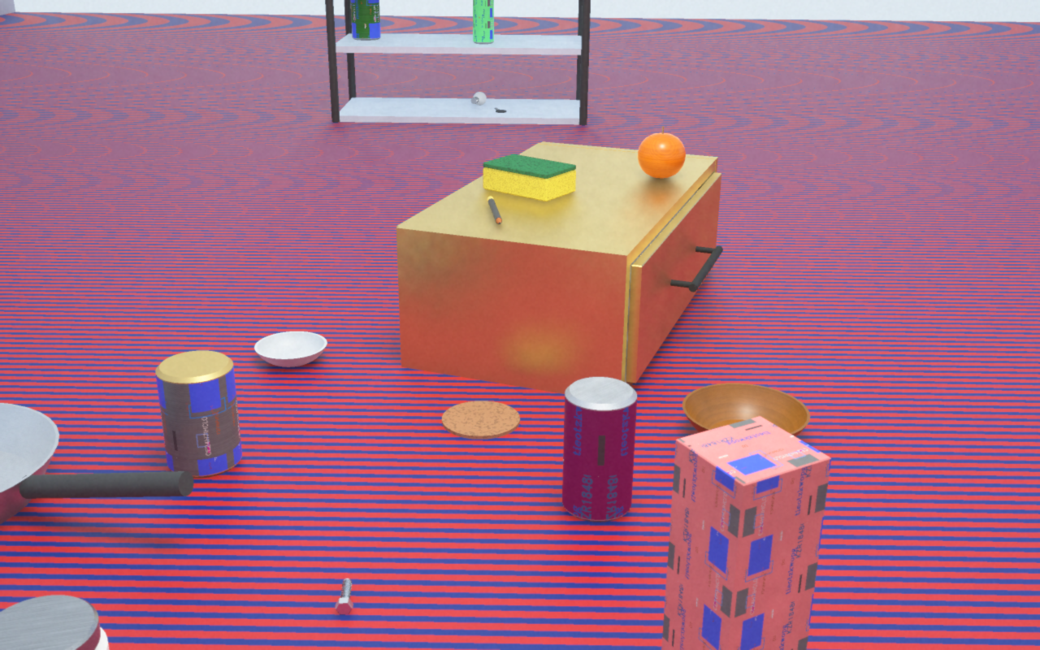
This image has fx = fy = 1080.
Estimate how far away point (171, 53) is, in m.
3.893
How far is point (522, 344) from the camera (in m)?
1.258
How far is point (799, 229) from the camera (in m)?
1.892
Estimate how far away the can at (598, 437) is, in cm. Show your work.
Actual size: about 13.4 cm
Edges: (596, 522), (601, 377)
Apparent size = sqrt((601 - 596)^2 + (522 - 377)^2) = 145 px
Depth = focal length * actual size / apparent size = 1080 * 13.4 / 145 = 99.8 cm
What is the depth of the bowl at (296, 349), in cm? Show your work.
Actual size: about 8.4 cm
Edges: (255, 349), (323, 349)
Apparent size = 323 - 255 = 68 px
Depth = focal length * actual size / apparent size = 1080 * 8.4 / 68 = 133.4 cm
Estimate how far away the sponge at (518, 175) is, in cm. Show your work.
Actual size: about 12.3 cm
Edges: (483, 169), (575, 185)
Apparent size = sqrt((575 - 483)^2 + (185 - 169)^2) = 93 px
Depth = focal length * actual size / apparent size = 1080 * 12.3 / 93 = 142.8 cm
